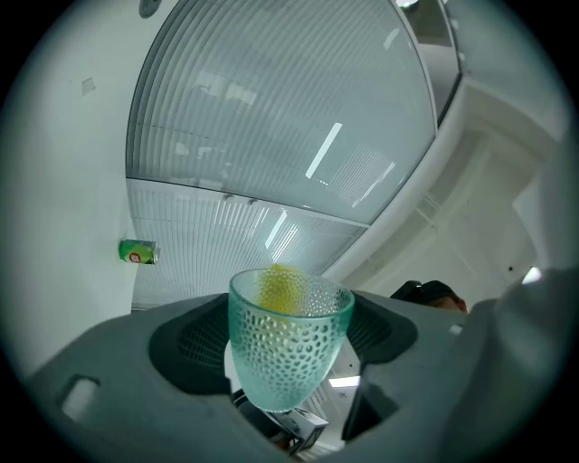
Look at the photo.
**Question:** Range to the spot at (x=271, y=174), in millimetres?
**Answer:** Roughly 493 mm.

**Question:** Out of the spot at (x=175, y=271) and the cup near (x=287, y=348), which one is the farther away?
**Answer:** The spot at (x=175, y=271) lies farther out.

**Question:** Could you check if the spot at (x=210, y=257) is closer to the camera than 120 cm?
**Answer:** yes

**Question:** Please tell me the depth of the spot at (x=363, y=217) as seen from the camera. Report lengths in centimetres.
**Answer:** 106.0 cm from the camera.

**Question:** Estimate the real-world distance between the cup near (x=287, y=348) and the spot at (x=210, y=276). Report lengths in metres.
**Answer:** Best guess: 0.908 m.

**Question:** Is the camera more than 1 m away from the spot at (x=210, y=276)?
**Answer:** no

